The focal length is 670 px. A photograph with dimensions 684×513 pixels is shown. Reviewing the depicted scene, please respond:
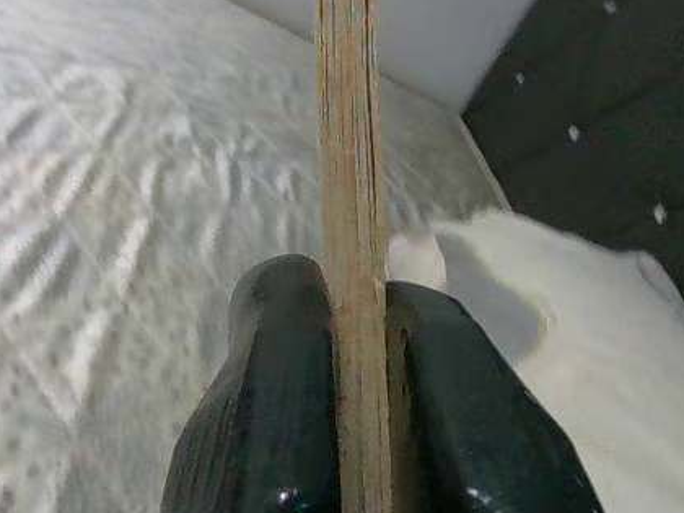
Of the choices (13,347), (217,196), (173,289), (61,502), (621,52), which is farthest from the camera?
(621,52)

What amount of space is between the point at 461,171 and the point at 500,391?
1.163 m

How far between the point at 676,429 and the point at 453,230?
31.2 cm

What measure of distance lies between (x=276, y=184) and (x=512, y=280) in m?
0.325

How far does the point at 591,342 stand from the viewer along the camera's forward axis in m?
0.531

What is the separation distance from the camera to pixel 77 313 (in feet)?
1.582

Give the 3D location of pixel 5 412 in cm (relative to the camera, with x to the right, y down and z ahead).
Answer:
(-20.3, 9.4, 39.0)

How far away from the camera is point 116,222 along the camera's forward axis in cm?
59.0

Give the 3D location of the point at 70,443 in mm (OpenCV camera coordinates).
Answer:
(-166, 114, 398)

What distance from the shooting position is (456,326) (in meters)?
0.078

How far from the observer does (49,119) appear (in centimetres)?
66.6

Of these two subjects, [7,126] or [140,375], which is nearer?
[140,375]

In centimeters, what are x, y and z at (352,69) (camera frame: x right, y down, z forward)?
(0.2, -3.0, 10.7)

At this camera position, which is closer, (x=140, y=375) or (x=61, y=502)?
(x=61, y=502)

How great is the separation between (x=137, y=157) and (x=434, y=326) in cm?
66.8

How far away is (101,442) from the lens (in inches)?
16.14

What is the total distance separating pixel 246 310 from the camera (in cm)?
8.3

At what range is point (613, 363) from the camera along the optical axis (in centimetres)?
51.3

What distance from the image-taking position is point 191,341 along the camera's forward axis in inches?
20.63

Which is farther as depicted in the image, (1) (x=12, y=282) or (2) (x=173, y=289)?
(2) (x=173, y=289)

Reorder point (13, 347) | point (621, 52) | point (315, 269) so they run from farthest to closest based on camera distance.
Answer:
1. point (621, 52)
2. point (13, 347)
3. point (315, 269)

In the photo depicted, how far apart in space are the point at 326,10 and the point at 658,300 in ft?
1.986

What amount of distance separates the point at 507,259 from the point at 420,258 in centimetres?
10.2
